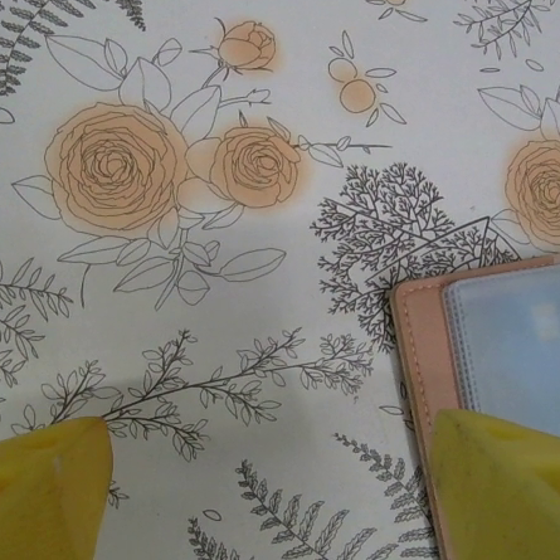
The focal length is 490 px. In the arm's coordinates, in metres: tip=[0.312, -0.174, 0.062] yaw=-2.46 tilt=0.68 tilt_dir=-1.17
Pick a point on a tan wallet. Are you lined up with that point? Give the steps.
Tan wallet: pixel (418, 313)
Spot straight below the gripper: (235, 412)
Gap right in the image: about 0.054 m
Gap up in the image: about 0.027 m
Image right, in the arm's axes = (cos(yaw), sin(yaw)) = (cos(-2.46), sin(-2.46)) = (-0.777, -0.630)
Image up, in the arm's axes = (-sin(yaw), cos(yaw)) = (0.630, -0.777)
Move = gap right * image right + gap up * image up = 0.054 * (-0.777, -0.630) + 0.027 * (0.630, -0.777) = (-0.025, -0.055) m
New position = tip + move = (0.312, -0.174) + (-0.025, -0.055) = (0.287, -0.229) m
Length of the move = sqrt((-0.025)^2 + (-0.055)^2) = 0.060 m
Lined up (within 0.02 m)? 0.060 >= 0.02, so no
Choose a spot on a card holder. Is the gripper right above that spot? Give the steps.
Card holder: pixel (555, 345)
Spot straight below the gripper: (235, 412)
Gap right in the image: about 0.098 m
Gap up in the image: about 0.017 m
Image right, in the arm's axes = (cos(yaw), sin(yaw)) = (cos(-2.46), sin(-2.46)) = (-0.777, -0.630)
Image up, in the arm's axes = (-sin(yaw), cos(yaw)) = (0.630, -0.777)
Move = gap right * image right + gap up * image up = 0.098 * (-0.777, -0.630) + 0.017 * (0.630, -0.777) = (-0.065, -0.075) m
New position = tip + move = (0.312, -0.174) + (-0.065, -0.075) = (0.247, -0.249) m
Length of the move = sqrt((-0.065)^2 + (-0.075)^2) = 0.099 m
Lined up (within 0.02 m)? 0.099 >= 0.02, so no
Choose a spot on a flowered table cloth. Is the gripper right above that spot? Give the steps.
Flowered table cloth: pixel (152, 179)
Spot straight below the gripper: (235, 412)
Gap right in the image: about -0.024 m
Gap up in the image: about 0.067 m
Image right, in the arm's axes = (cos(yaw), sin(yaw)) = (cos(-2.46), sin(-2.46)) = (-0.777, -0.630)
Image up, in the arm's axes = (-sin(yaw), cos(yaw)) = (0.630, -0.777)
Move = gap right * image right + gap up * image up = -0.024 * (-0.777, -0.630) + 0.067 * (0.630, -0.777) = (0.061, -0.037) m
New position = tip + move = (0.312, -0.174) + (0.061, -0.037) = (0.373, -0.211) m
Length of the move = sqrt(0.061^2 + (-0.037)^2) = 0.071 m
Lined up (within 0.02 m)? 0.071 >= 0.02, so no
